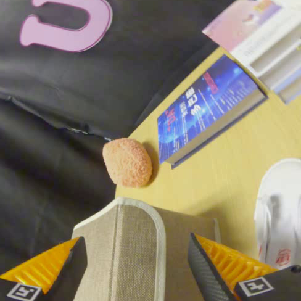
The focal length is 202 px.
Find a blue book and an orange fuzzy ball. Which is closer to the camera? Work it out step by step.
Blue book: pixel (210, 108), depth ≈ 34.7 cm
Orange fuzzy ball: pixel (126, 162), depth ≈ 48.6 cm
Compare the depths: 34.7 < 48.6
Closer to the camera: blue book
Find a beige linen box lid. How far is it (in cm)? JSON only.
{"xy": [121, 265], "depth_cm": 16.3}
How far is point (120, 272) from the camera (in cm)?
15.8
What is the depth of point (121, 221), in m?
0.192
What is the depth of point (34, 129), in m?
0.771
